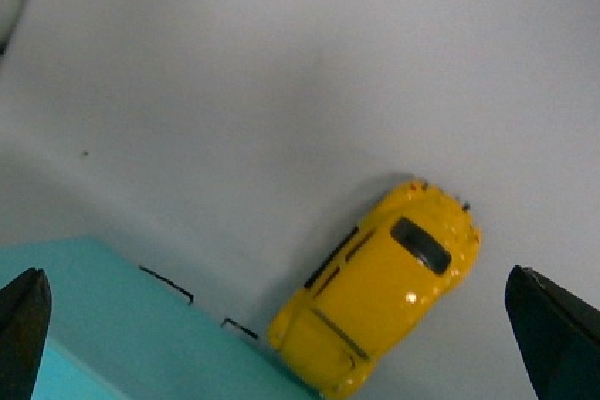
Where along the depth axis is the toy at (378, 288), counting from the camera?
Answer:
22.5 cm.
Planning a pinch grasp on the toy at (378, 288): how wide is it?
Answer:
4.3 cm.
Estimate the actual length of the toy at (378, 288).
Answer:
10.3 cm.
